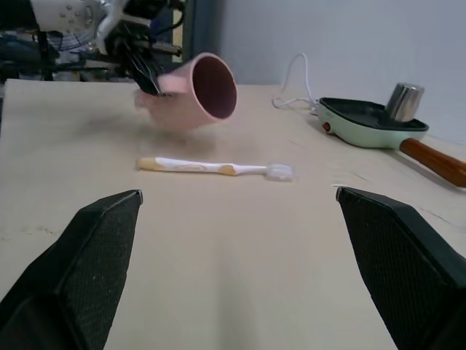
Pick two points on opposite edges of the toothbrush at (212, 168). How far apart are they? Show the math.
Actual size: about 18.8 cm
Edge pixels: (136, 164), (293, 173)
Size in the image = sqrt((293 - 136)^2 + (173 - 164)^2) = 157 px
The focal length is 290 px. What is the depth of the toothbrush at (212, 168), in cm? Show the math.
Depth = focal length * actual size / size in the image = 290 * 18.8 / 157 = 34.7 cm
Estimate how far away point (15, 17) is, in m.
0.308
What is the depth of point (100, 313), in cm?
6.7
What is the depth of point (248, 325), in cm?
17.3
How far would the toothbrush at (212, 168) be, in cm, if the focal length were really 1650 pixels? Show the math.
Depth = focal length * actual size / size in the image = 1650 * 18.8 / 157 = 197.6 cm
